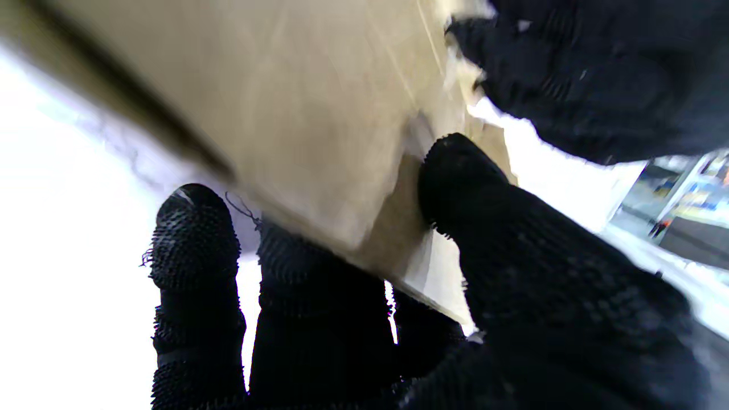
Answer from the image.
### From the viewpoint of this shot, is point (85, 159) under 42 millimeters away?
no

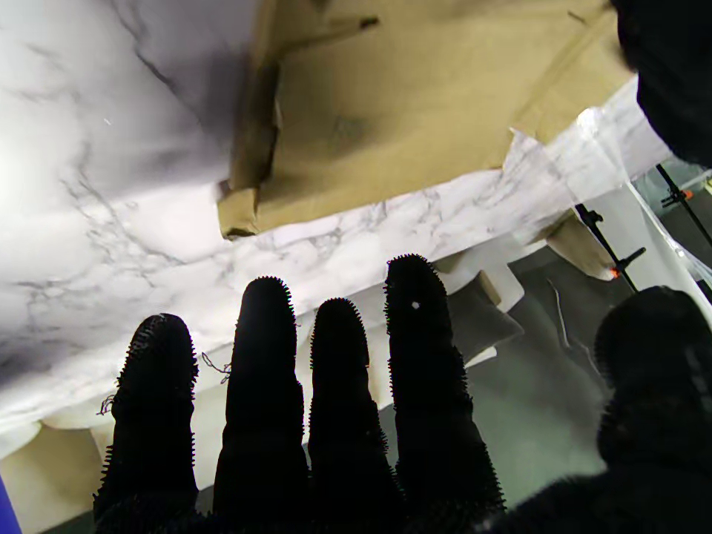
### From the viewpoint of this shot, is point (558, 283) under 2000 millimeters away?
yes

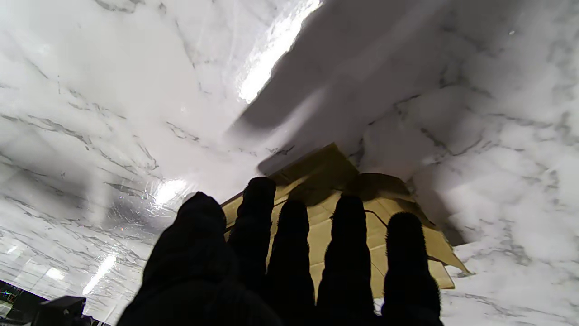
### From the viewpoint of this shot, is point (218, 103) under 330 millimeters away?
yes

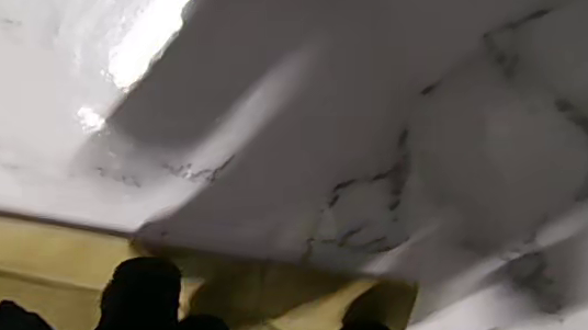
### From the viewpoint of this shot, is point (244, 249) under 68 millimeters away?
no

